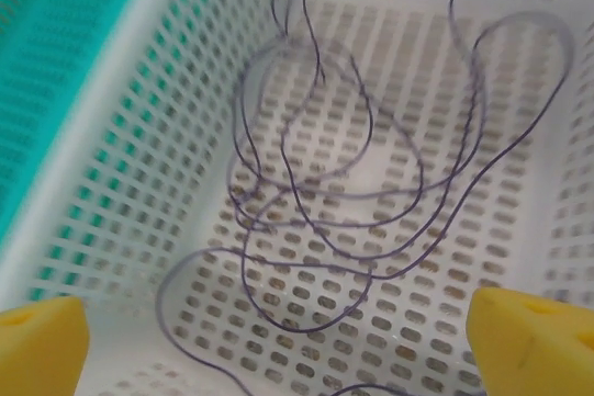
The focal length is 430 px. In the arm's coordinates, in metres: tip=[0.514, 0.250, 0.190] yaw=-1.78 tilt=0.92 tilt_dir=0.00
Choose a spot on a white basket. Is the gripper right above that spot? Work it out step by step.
White basket: pixel (166, 112)
Where the gripper would land: (355, 338)
Error right in the picture ≈ -0.093 m
Error up in the picture ≈ 0.124 m
Picture right, in the arm's axes = (cos(yaw), sin(yaw)) = (cos(-1.78), sin(-1.78)) = (-0.208, -0.978)
Picture up, in the arm's axes = (-sin(yaw), cos(yaw)) = (0.978, -0.208)
Move = error right × picture right + error up × picture up = -0.093 × (-0.208, -0.978) + 0.124 × (0.978, -0.208) = (0.141, 0.065) m
Target = tip + move = (0.514, 0.250) + (0.141, 0.065) = (0.655, 0.315) m
Length of the move = √(0.141² + 0.065²) = 0.155 m
Lined up (within 0.02 m)? 0.155 ≥ 0.02, so no
